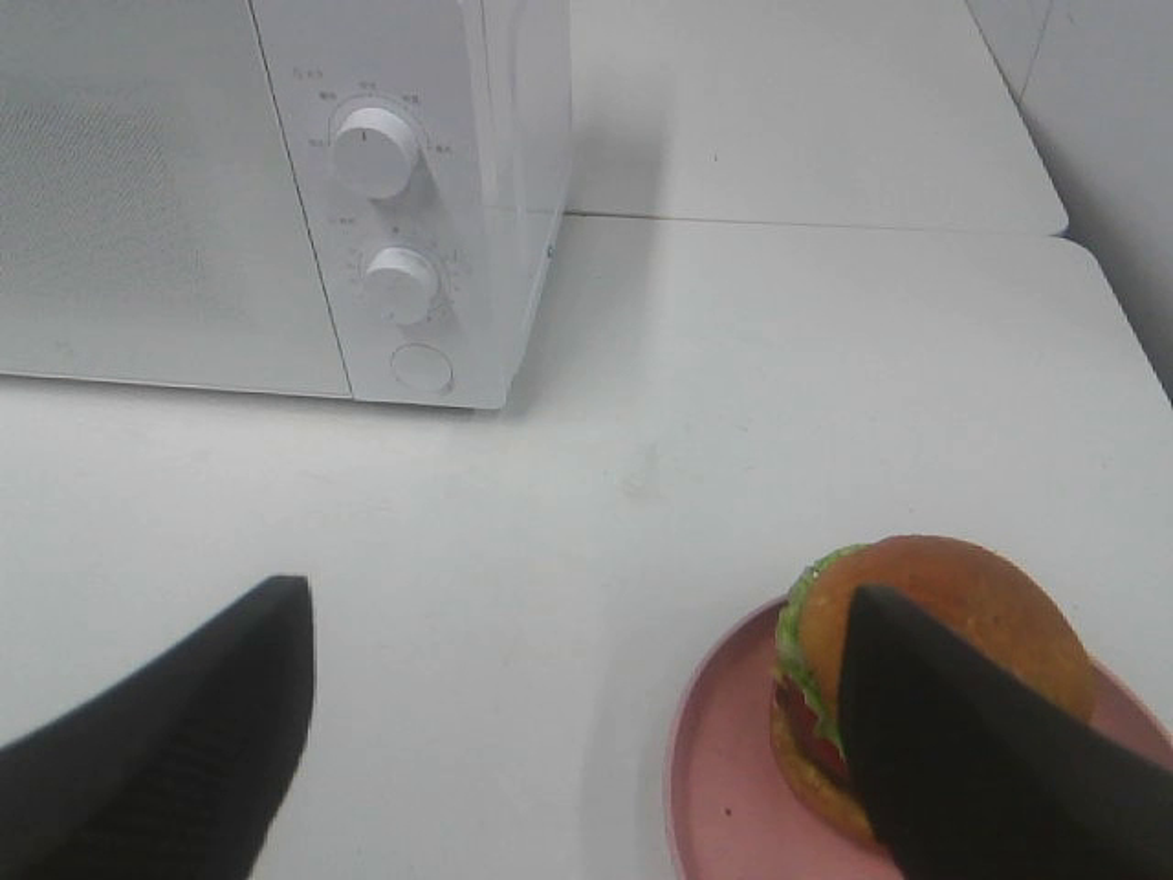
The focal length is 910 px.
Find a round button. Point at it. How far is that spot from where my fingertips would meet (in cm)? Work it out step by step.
Where the fingertips would meet: pixel (589, 645), depth: about 12.0 cm
Round button: pixel (372, 145), depth: about 41.1 cm
Forward = object depth - fingertip depth = 41.1 - 12.0 = 29.1 cm
Right of the fingertips: about -9.6 cm
Down from the fingertips: about -14.8 cm
Total distance = sqrt(forward^2 + right^2 + down^2) = sqrt(29.1^2 + (-9.6)^2 + (-14.8)^2) = 34.0 cm
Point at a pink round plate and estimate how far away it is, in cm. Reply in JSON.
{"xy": [739, 825], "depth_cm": 36.5}
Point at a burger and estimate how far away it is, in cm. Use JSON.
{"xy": [803, 719], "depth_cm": 34.7}
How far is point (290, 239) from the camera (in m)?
0.472
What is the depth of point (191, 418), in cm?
56.1
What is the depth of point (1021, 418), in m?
0.537
